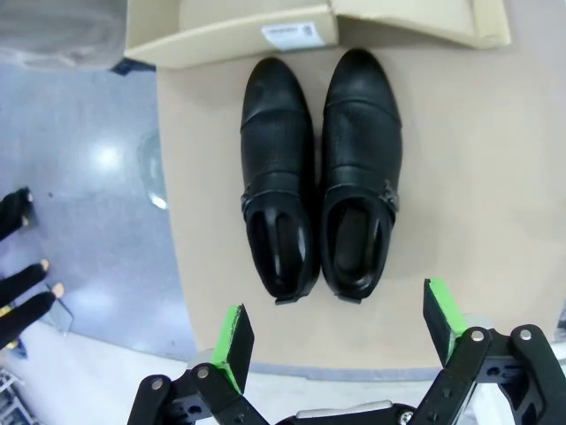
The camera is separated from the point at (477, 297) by 0.379 meters.
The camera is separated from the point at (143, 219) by 1.518 meters.
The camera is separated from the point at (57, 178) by 1.599 meters.
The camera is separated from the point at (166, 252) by 1.539 meters.
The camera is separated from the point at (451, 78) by 0.322 meters.
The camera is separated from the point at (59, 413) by 2.454 meters.
